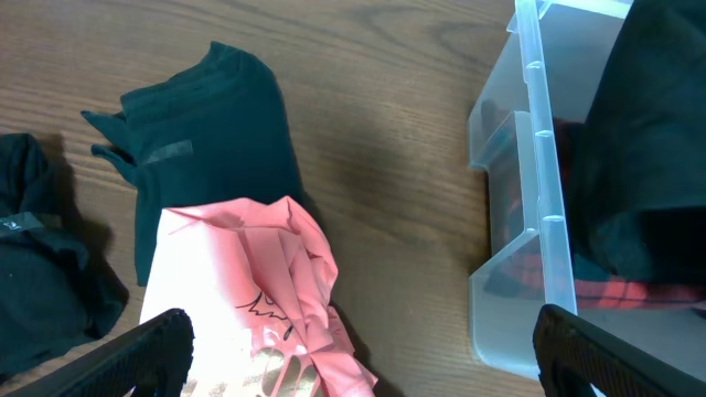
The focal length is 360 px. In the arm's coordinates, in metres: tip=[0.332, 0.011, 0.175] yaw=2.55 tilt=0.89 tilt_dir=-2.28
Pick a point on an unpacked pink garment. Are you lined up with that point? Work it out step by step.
Unpacked pink garment: at (246, 271)
Spot straight below the gripper: (319, 344)
Gap right in the image ≈ -0.048 m
Gap up in the image ≈ 0.039 m
Image right, in the arm's axes = (cos(yaw), sin(yaw)) = (cos(2.55), sin(2.55)) = (-0.830, 0.558)
Image up, in the arm's axes = (-sin(yaw), cos(yaw)) = (-0.558, -0.830)
Move = gap right × image right + gap up × image up = -0.048 × (-0.830, 0.558) + 0.039 × (-0.558, -0.830) = (0.018, -0.059) m
Target = tip + move = (0.332, 0.011) + (0.018, -0.059) = (0.350, -0.048) m
Length of the move = √(0.018² + (-0.059)²) = 0.062 m
Lined up (within 0.02 m)? 0.062 ≥ 0.02, so no
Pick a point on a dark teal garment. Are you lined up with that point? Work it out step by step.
Dark teal garment: at (196, 132)
Spot straight below the gripper: (319, 344)
Gap right in the image ≈ -0.105 m
Gap up in the image ≈ 0.155 m
Image right, in the arm's axes = (cos(yaw), sin(yaw)) = (cos(2.55), sin(2.55)) = (-0.830, 0.558)
Image up, in the arm's axes = (-sin(yaw), cos(yaw)) = (-0.558, -0.830)
Move = gap right × image right + gap up × image up = -0.105 × (-0.830, 0.558) + 0.155 × (-0.558, -0.830) = (0.001, -0.187) m
Target = tip + move = (0.332, 0.011) + (0.001, -0.187) = (0.333, -0.176) m
Length of the move = √(0.001² + (-0.187)²) = 0.187 m
Lined up (within 0.02 m)? 0.187 ≥ 0.02, so no
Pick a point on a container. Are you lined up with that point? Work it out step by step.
Container: at (541, 87)
Spot straight below the gripper: (319, 344)
Gap right in the image ≈ 0.106 m
Gap up in the image ≈ 0.125 m
Image right, in the arm's axes = (cos(yaw), sin(yaw)) = (cos(2.55), sin(2.55)) = (-0.830, 0.558)
Image up, in the arm's axes = (-sin(yaw), cos(yaw)) = (-0.558, -0.830)
Move = gap right × image right + gap up × image up = 0.106 × (-0.830, 0.558) + 0.125 × (-0.558, -0.830) = (-0.158, -0.045) m
Target = tip + move = (0.332, 0.011) + (-0.158, -0.045) = (0.174, -0.034) m
Length of the move = √((-0.158)² + (-0.045)²) = 0.164 m
Lined up (within 0.02 m)? 0.164 ≥ 0.02, so no
